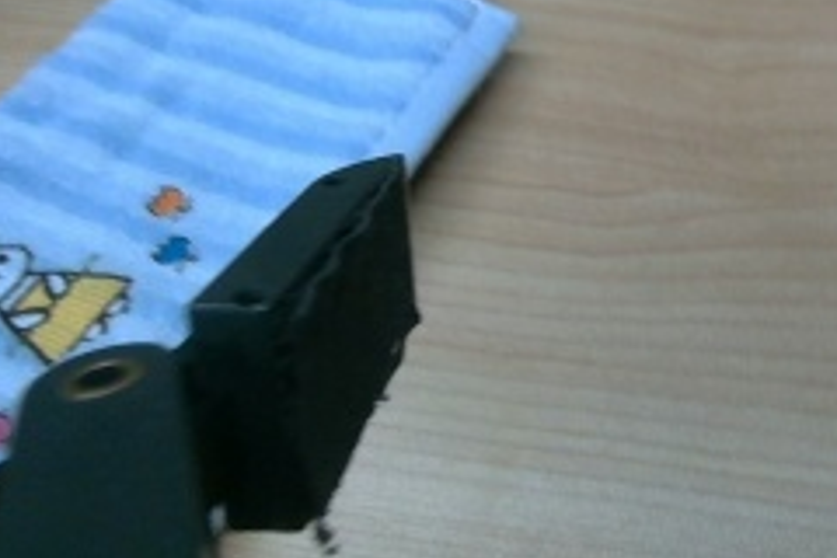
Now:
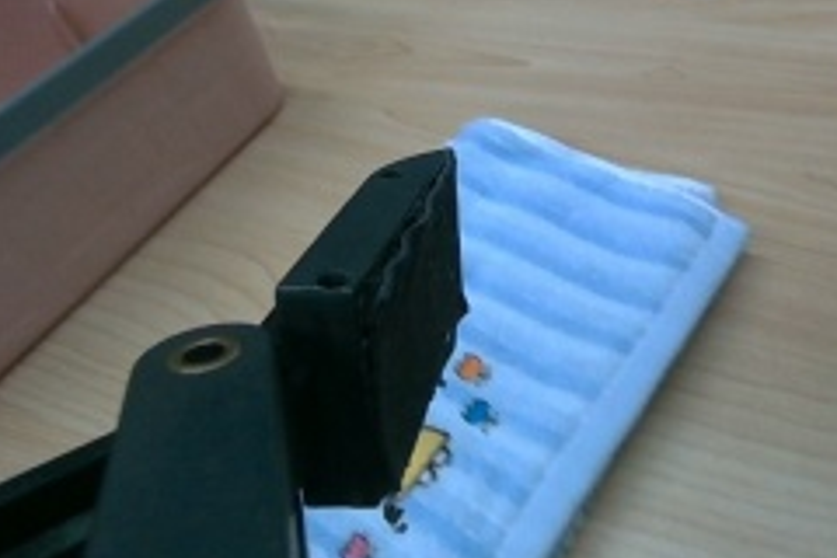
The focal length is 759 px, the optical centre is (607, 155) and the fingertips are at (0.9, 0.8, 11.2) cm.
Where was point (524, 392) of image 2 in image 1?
[234, 220]
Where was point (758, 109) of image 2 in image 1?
out of view
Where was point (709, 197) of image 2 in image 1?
out of view
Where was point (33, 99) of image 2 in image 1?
out of view
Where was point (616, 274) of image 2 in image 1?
[356, 79]
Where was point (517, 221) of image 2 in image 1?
[237, 34]
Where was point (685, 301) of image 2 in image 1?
[435, 97]
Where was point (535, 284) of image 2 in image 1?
[255, 100]
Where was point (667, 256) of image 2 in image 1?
[416, 50]
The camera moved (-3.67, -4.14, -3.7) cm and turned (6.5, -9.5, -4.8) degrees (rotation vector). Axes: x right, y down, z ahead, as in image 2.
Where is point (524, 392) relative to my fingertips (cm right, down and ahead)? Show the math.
Match in image 1: (234, 220)
Lens distortion: small
With the camera's turn undone = (234, 220) rotated by (-6.5, 9.5, 4.8) degrees = (369, 276)
Disparity in x = 369 - 524 = -155 px
Pixels from centre = 369 - 607 = -238 px
Depth = (focal length * move right - pixels from centre * move ahead) / disparity = (759 * (-3.67) - (-238) * (-3.7)) / (-155) = (-2785.53 - 880.6) / (-155) = -3666.13 / (-155) = 23.7 cm
Right of the camera = (x - centre x) * depth / focal length = (524 - 607) * 23.7 / 759 = -2.6 cm
Down from the camera = (y - centre y) * depth / focal length = (392 - 155) * 23.7 / 759 = 7.4 cm
From the fingertips = (right, down, depth) - fingertips = (-2.6, 7.4, 23.7) - (0.9, 0.8, 11.2) = (-3.5, 6.6, 12.5) cm
Between the fingers? no
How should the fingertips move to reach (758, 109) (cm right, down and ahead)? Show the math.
Match in image 1: out of view, so can't triangulate
Depth ≈ 33.9 cm
Right of the camera = (x - centre x) * depth / focal length = (758 - 607) * 33.9 / 759 = 6.7 cm
Down from the camera = (y - centre y) * depth / focal length = (109 - 155) * 33.9 / 759 = -2.1 cm
From the fingertips = (right, down, depth) - fingertips = (6.7, -2.1, 33.9) - (0.9, 0.8, 11.2) = (5.8, -2.9, 22.7) cm
Between the fingers? no
